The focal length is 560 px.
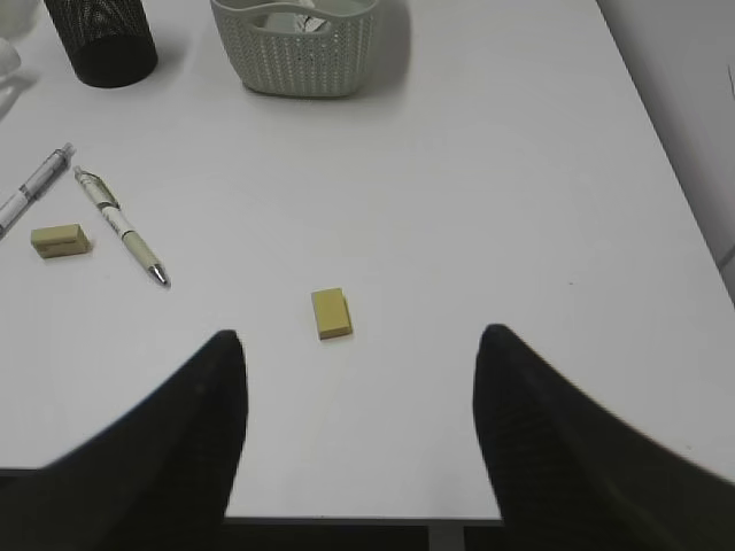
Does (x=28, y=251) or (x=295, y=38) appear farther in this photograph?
(x=295, y=38)

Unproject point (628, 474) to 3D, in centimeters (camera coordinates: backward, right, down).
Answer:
(-6.9, 3.1, 2.7)

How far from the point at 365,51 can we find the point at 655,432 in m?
0.37

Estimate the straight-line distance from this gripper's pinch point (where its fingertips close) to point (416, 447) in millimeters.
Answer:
232

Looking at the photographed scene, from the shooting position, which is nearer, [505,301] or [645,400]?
[645,400]

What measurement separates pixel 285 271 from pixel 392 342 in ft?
0.31

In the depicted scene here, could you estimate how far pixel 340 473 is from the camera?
323mm

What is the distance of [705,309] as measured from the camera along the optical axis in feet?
1.30

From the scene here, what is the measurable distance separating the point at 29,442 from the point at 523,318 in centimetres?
31.6

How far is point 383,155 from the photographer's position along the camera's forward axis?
0.48 meters

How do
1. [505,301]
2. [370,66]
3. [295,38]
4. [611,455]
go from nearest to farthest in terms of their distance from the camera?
[611,455] < [505,301] < [295,38] < [370,66]

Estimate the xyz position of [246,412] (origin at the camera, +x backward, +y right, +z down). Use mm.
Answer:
(-117, -26, 33)

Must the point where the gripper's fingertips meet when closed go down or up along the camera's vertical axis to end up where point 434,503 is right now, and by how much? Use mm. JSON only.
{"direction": "down", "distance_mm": 113}

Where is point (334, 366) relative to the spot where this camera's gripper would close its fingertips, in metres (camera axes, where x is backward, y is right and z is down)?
(-0.242, -0.021, 0.047)

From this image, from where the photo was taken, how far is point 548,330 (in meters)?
0.38

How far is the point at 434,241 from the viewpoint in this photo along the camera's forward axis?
1.402 ft

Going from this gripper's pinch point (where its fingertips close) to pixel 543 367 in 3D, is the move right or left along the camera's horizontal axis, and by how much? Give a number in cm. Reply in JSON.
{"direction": "right", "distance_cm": 3.2}

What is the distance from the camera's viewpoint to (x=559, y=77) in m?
0.55

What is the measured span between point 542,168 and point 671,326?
16.3cm

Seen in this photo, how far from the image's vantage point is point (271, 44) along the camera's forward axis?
0.47m

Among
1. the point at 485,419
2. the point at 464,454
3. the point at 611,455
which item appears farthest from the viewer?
the point at 464,454

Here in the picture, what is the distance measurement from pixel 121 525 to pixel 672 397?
371mm

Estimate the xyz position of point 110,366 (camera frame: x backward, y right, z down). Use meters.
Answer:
(-0.361, -0.165, 0.072)

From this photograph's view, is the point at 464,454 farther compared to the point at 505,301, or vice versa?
the point at 505,301

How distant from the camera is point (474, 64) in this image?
1.848 feet

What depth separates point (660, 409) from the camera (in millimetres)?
351

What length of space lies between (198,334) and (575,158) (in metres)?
0.34
